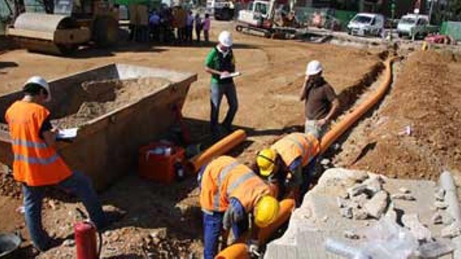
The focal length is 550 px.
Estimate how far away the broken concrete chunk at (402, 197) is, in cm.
530.9
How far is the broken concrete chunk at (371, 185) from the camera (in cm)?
548.4
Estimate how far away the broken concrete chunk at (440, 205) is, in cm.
513.7
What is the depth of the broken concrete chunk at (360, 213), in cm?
484.0
